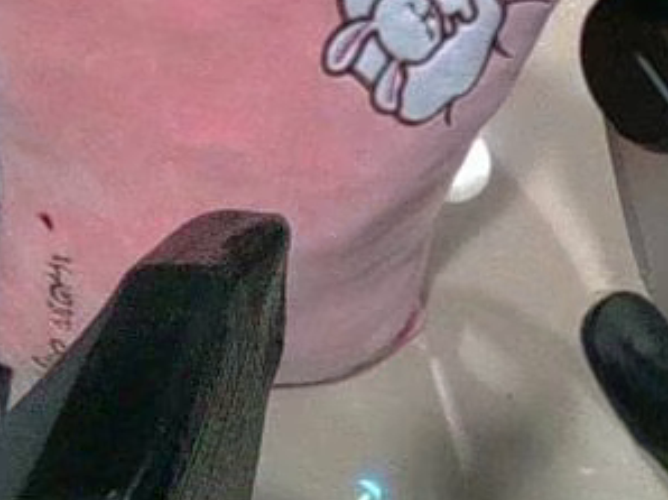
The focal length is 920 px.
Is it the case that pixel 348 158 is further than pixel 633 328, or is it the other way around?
pixel 633 328

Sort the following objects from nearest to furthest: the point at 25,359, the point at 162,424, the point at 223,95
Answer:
the point at 162,424 → the point at 223,95 → the point at 25,359

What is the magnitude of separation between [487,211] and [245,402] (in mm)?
631

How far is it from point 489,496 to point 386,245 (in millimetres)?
271

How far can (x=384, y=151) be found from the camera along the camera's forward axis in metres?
0.375

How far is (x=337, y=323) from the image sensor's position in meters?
0.531

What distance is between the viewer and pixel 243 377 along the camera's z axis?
84 millimetres

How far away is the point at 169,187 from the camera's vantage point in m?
0.384

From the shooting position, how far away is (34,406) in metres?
0.071

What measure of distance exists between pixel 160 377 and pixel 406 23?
28.1 centimetres

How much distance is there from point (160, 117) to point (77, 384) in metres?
0.298

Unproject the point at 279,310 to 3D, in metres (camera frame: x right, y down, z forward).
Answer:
(-0.006, 0.007, 0.107)

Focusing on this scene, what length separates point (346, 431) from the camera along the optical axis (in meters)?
0.639

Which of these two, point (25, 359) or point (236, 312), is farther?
point (25, 359)

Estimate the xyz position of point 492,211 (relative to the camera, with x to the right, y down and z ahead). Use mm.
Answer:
(123, -30, 703)

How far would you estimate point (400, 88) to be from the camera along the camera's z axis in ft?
1.151

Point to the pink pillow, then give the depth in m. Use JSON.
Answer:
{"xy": [227, 54], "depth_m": 0.334}

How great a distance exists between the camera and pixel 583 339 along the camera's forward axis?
68.4cm
